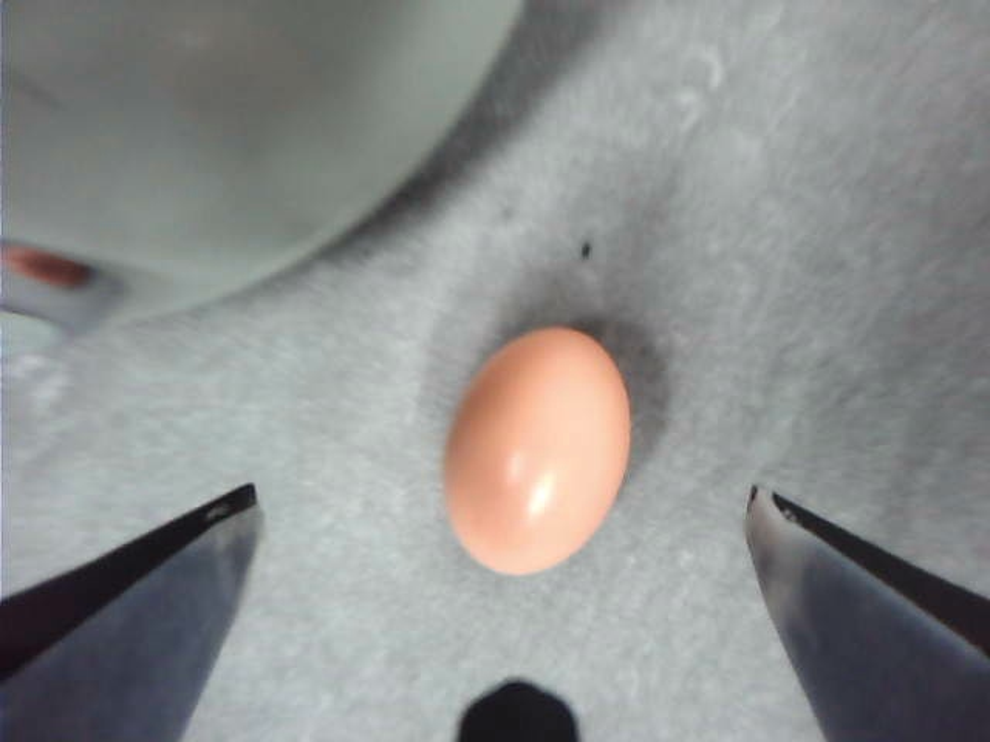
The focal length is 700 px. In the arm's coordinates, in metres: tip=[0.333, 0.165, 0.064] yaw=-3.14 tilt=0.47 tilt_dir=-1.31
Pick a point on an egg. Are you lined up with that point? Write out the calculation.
Egg: at (540, 445)
Going straight down, the gripper lands at: (520, 491)
Error right in the picture ≈ 0.004 m
Error up in the picture ≈ 0.011 m
Picture right, in the arm's axes = (cos(yaw), sin(yaw)) = (cos(-3.14), sin(-3.14)) = (-1.000, -0.002)
Picture up, in the arm's axes = (-sin(yaw), cos(yaw)) = (0.002, -1.000)
Move = error right × picture right + error up × picture up = 0.004 × (-1.000, -0.002) + 0.011 × (0.002, -1.000) = (-0.004, -0.011) m
Goal = tip + move = (0.333, 0.165) + (-0.004, -0.011) = (0.329, 0.154) m
Length of the move = √((-0.004)² + (-0.011)²) = 0.012 m
Lined up (within 0.02 m)? 0.012 < 0.02, so yes
